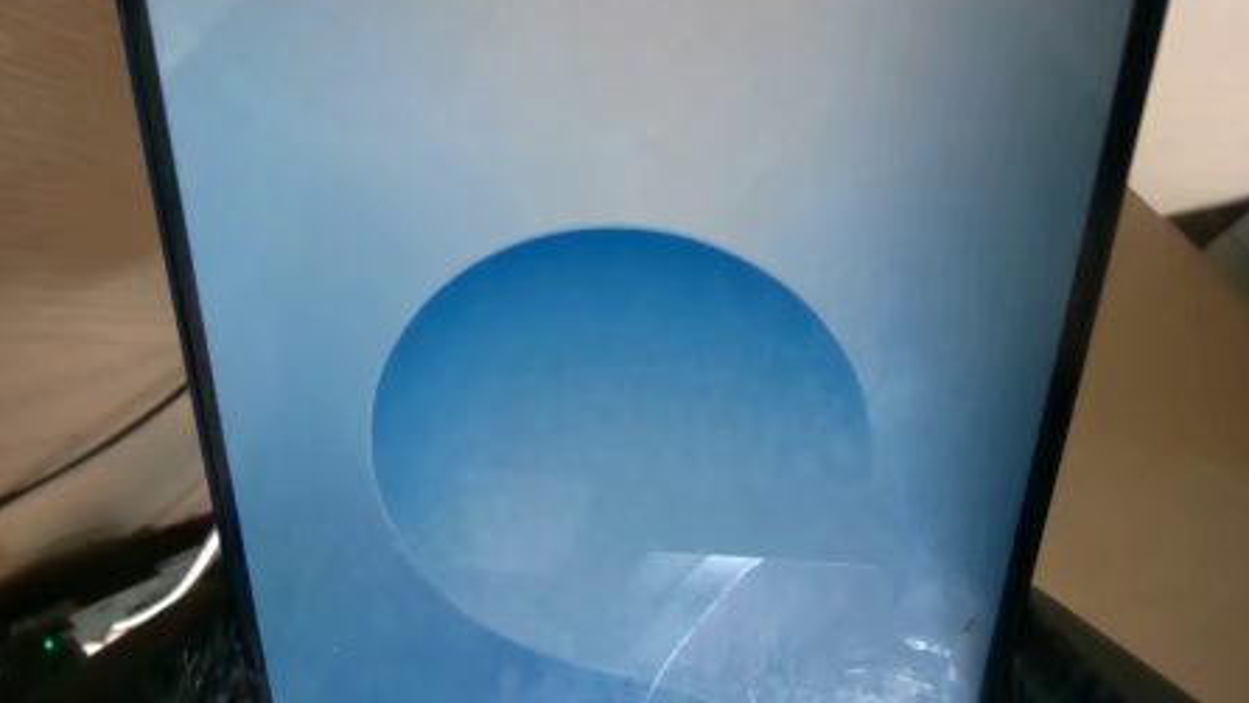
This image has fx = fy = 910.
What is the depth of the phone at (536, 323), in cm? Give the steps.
Real size ~ 7.5 cm
Endpoints: (183, 323), (1090, 323)
Size in pixels = 1090 - 183 = 907 px
Distance from the camera = focal length * real size / size in pixels = 910 * 7.5 / 907 = 7.5 cm
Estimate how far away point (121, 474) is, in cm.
49.0
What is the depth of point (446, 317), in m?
0.076
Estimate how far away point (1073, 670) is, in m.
0.077
